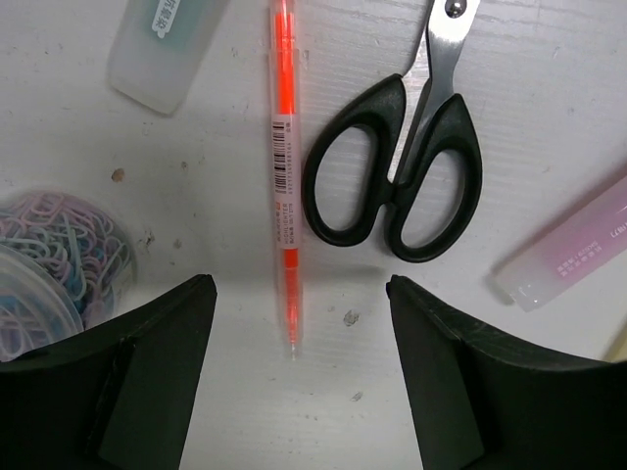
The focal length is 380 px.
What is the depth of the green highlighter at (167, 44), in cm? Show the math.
Real size ≈ 2.6 cm
Edge pixels: (121, 24), (201, 60)
Size in pixels = sqrt((201 - 121)^2 + (60 - 24)^2) = 88 px
Distance = focal length * real size / size in pixels = 380 * 2.6 / 88 = 11.2 cm
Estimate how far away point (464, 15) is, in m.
0.119
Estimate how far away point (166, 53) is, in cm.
11.9
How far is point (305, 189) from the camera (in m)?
0.138
